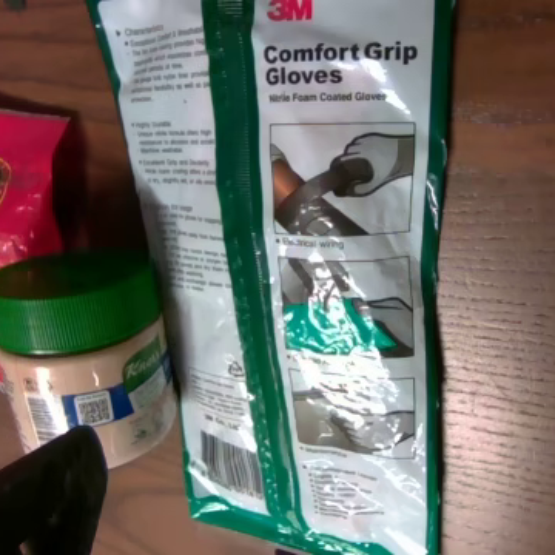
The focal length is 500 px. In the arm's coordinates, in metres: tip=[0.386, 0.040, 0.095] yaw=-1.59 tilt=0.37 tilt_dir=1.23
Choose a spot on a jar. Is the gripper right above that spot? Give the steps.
Jar: pixel (73, 302)
Going straight down, the gripper lands at: (441, 286)
Error right in the picture ~ -0.127 m
Error up in the picture ~ -0.005 m
Picture right, in the arm's axes = (cos(yaw), sin(yaw)) = (cos(-1.59), sin(-1.59)) = (-0.019, -1.000)
Picture up, in the arm's axes = (-sin(yaw), cos(yaw)) = (1.000, -0.019)
Move = error right * picture right + error up * picture up = -0.127 * (-0.019, -1.000) + (-0.005) * (1.000, -0.019) = (-0.003, 0.127) m
Target = tip + move = (0.386, 0.040) + (-0.003, 0.127) = (0.383, 0.167) m
Length of the move = sqrt((-0.003)**2 + 0.127**2) = 0.127 m
Lined up (within 0.02 m)? 0.127 >= 0.02, so no
